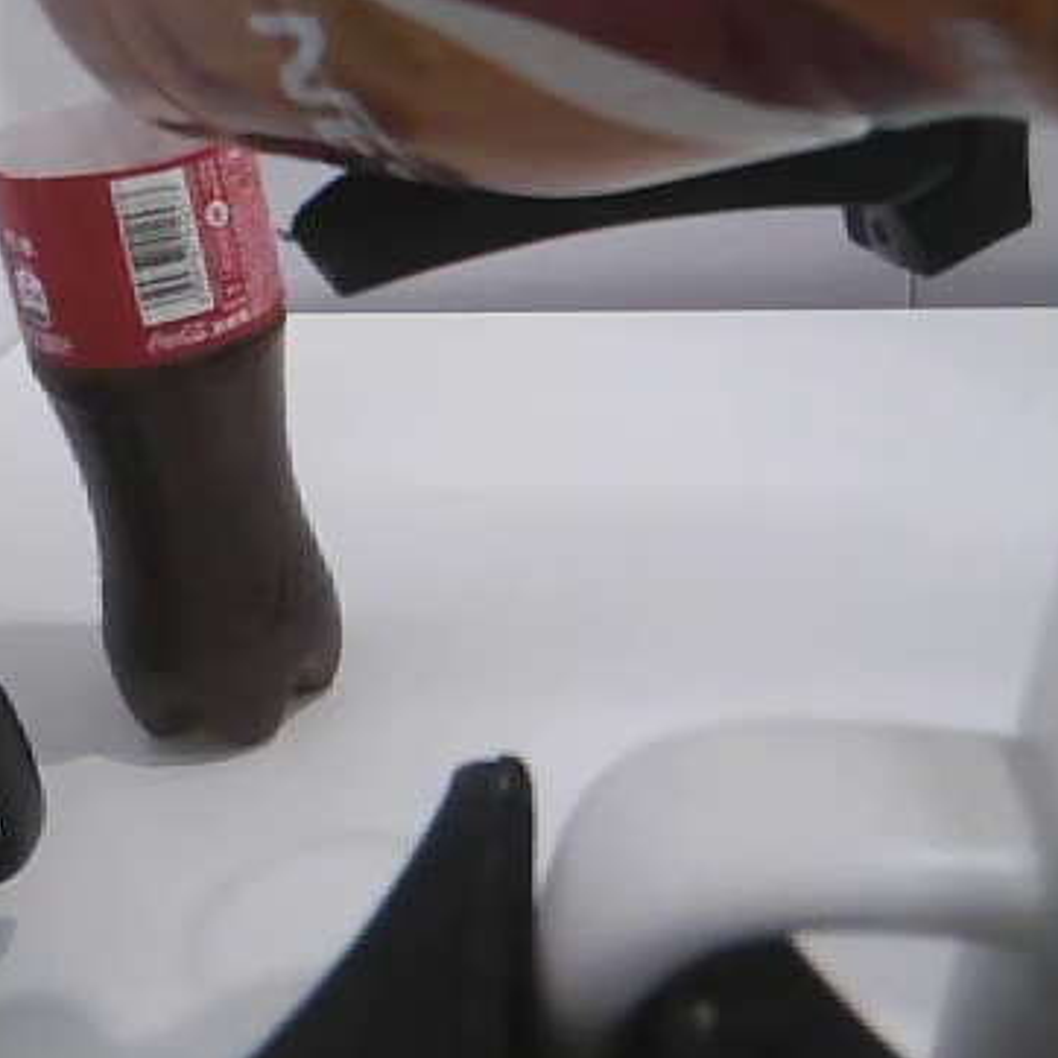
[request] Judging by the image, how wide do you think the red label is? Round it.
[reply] 6 centimeters
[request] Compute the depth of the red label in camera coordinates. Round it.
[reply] 31 centimeters
